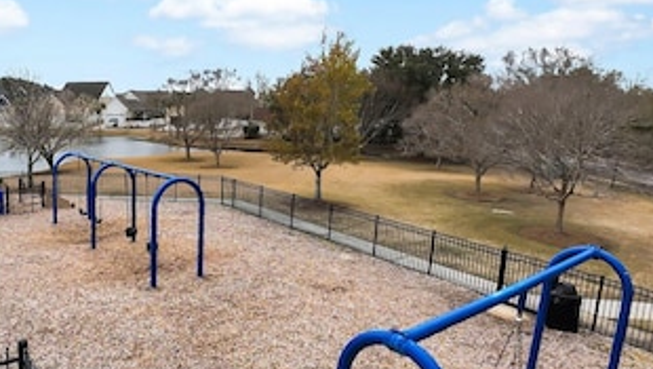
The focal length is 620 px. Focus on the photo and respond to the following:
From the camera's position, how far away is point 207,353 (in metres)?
10.3

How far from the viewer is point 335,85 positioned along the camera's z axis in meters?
29.1

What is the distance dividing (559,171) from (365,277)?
41.4ft

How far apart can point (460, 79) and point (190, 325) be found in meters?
49.6

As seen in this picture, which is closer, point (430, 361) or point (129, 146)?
point (430, 361)

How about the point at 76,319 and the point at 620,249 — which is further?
the point at 620,249

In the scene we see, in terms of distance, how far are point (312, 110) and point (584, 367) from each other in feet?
62.4

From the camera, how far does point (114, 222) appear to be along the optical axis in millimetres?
20340

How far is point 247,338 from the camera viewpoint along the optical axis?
36.7ft

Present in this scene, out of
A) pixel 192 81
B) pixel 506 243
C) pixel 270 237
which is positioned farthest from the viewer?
pixel 192 81

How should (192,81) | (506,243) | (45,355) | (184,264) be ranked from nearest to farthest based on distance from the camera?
(45,355) → (184,264) → (506,243) → (192,81)

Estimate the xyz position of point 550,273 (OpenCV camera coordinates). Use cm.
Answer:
(297, 123, 930)

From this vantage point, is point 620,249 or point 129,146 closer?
point 620,249

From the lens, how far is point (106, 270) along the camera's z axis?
14456 millimetres

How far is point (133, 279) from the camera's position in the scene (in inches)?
551

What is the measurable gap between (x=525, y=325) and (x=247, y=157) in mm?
44281

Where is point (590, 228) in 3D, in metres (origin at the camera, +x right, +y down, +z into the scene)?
(10.78, 1.93, 29.00)

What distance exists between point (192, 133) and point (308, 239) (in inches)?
1414

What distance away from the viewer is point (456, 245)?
72.3 ft

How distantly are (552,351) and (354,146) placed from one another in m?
18.6

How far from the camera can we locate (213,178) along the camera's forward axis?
3851 cm

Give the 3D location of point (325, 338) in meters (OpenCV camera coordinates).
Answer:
(-0.08, 2.85, 11.60)

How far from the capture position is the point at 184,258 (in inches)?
632
